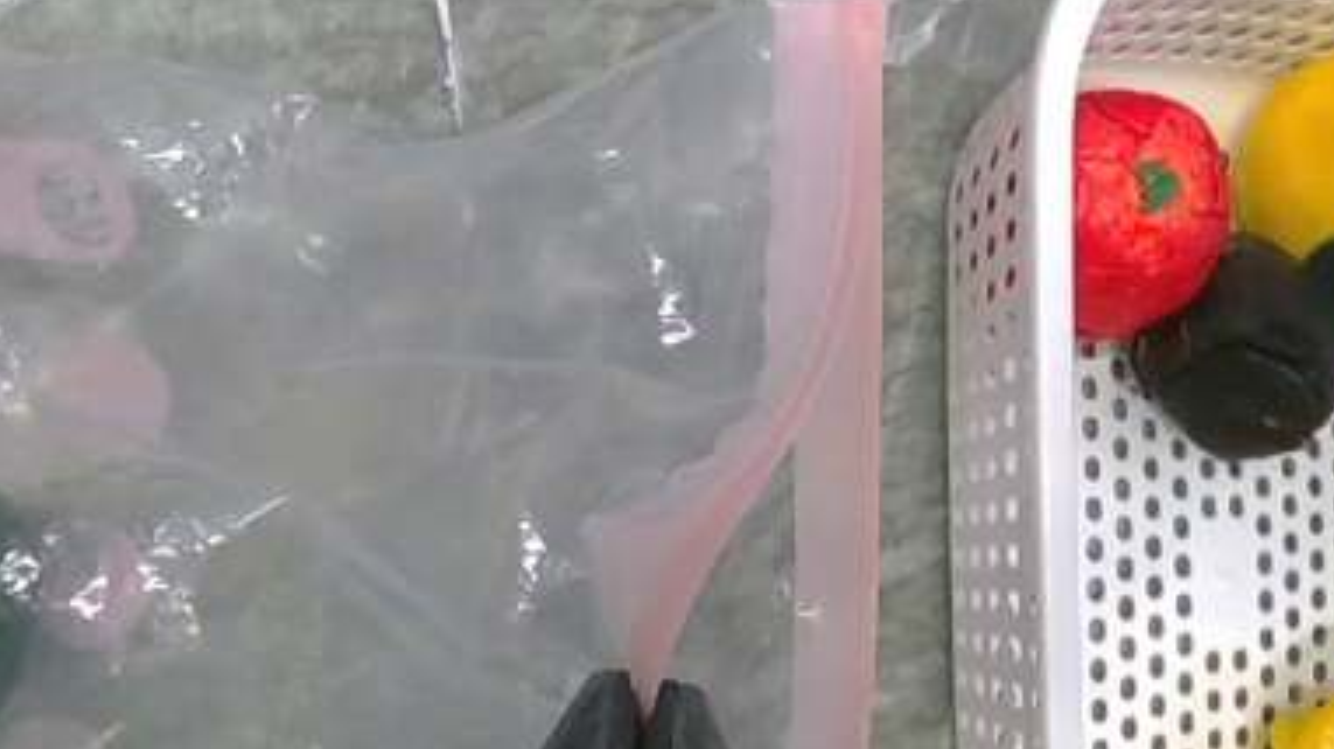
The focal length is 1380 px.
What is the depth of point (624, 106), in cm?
36.0
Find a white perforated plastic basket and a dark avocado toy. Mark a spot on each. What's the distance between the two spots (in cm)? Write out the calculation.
White perforated plastic basket: pixel (1160, 593), depth ≈ 41.3 cm
Dark avocado toy: pixel (1241, 365), depth ≈ 36.9 cm
Offset across the image ≈ 6.3 cm
Depth offset = 41.3 - 36.9 = 4.4 cm
Straight-line distance = sqrt(offset across the image^2 + depth offset^2) = sqrt(6.3^2 + 4.4^2) = 7.7 cm
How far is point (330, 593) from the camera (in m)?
0.33
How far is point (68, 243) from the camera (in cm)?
31.2
